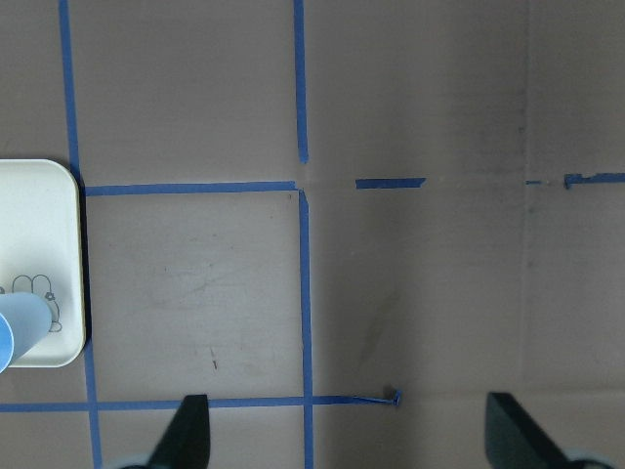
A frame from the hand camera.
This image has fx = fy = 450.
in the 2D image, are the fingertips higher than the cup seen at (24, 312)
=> No.
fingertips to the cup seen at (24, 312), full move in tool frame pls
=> 297mm left, 46mm down, 278mm forward.
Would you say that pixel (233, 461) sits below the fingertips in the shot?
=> Yes.
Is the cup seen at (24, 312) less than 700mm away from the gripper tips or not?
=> Yes.
